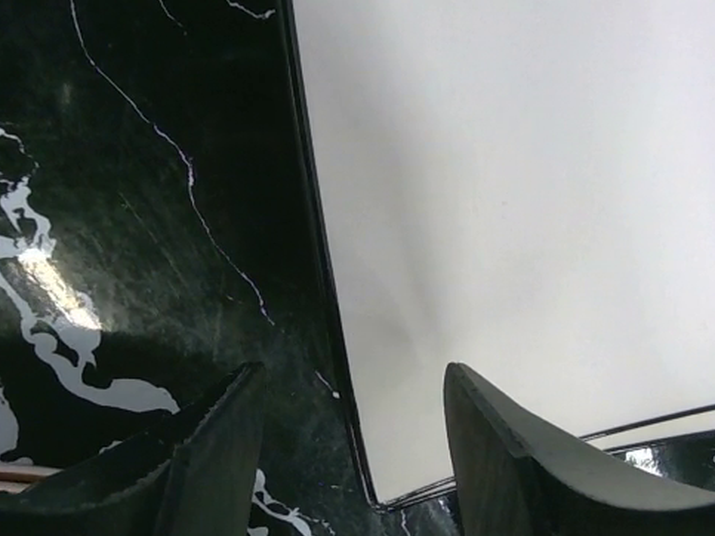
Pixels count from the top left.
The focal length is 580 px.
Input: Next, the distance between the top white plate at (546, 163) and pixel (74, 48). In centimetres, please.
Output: 12.7 centimetres
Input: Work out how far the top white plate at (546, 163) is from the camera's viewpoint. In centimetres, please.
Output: 15.3 centimetres
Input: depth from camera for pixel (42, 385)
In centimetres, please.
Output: 17.7 centimetres
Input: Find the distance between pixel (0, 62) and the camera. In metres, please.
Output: 0.152 metres
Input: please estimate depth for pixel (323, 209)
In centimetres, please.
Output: 13.8 centimetres
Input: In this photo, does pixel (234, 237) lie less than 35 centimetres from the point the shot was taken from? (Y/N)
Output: Y
